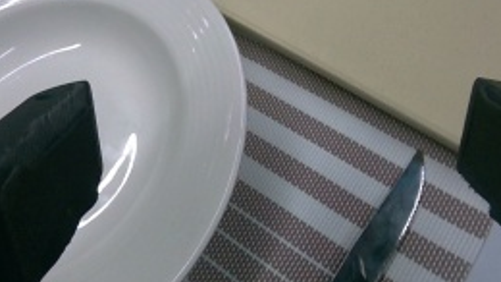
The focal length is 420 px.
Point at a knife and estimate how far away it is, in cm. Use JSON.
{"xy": [367, 255], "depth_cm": 17.2}
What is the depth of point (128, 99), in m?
0.21
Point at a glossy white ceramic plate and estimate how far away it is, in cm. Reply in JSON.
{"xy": [33, 56], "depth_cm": 22.9}
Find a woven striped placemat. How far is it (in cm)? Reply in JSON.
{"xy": [305, 174], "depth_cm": 19.3}
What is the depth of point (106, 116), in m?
0.21
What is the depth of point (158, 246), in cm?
16.1
